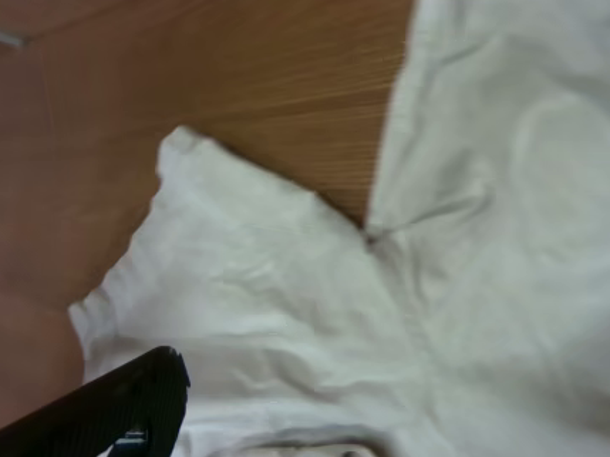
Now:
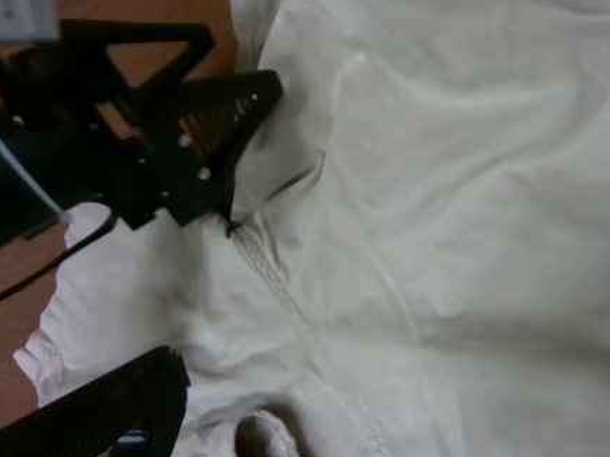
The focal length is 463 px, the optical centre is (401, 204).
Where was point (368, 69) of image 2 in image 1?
[576, 112]
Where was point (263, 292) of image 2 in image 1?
[387, 317]
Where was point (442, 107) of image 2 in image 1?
out of view
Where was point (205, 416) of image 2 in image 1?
[284, 432]
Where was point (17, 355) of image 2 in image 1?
[73, 308]
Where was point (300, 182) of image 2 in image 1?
[458, 212]
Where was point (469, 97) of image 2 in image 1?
out of view
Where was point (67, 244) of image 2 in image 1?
[152, 207]
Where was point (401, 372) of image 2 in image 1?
[548, 448]
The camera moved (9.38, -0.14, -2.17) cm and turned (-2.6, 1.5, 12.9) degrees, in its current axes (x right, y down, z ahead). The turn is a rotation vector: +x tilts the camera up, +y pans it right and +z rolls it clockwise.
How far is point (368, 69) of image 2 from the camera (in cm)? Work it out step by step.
In image 1: (576, 112)
Lens distortion: small
Without the rotation = (576, 112) rotated by (2.6, -1.5, -12.9) degrees = (537, 55)
Shift in x = 537 - 368 = 169 px
Pixels from centre = 537 - 401 = 136 px
Depth = (focal length * move right - pixels from centre * move ahead) / shift = (463 * 9.38 - 136 * (-2.17)) / 169 = (4342.94 - (-295.12)) / 169 = 4638.06 / 169 = 27.4 cm
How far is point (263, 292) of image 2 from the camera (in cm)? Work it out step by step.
In image 1: (387, 317)
Lens distortion: small
Without the rotation = (387, 317) rotated by (2.6, -1.5, -12.9) degrees = (398, 297)
Shift in x = 398 - 263 = 135 px
Pixels from centre = 398 - 401 = -3 px
Depth = (focal length * move right - pixels from centre * move ahead) / shift = (463 * 9.38 - (-3) * (-2.17)) / 135 = (4342.94 - 6.51) / 135 = 4336.43 / 135 = 32.1 cm
